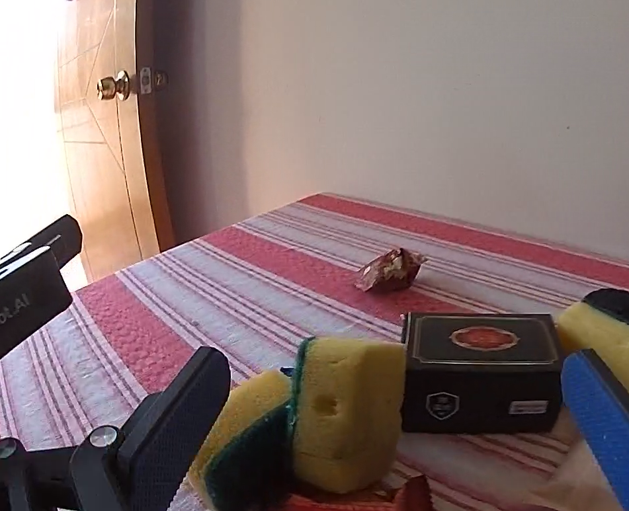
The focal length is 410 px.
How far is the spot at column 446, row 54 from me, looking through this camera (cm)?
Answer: 40.6 cm.
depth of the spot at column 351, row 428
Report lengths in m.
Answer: 0.149 m.
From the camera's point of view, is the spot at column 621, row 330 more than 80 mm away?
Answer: Yes.
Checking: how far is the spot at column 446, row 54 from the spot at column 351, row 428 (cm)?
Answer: 41.3 cm.
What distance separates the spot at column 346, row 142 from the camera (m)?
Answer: 0.560 m.
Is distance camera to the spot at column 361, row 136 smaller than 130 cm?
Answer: Yes.
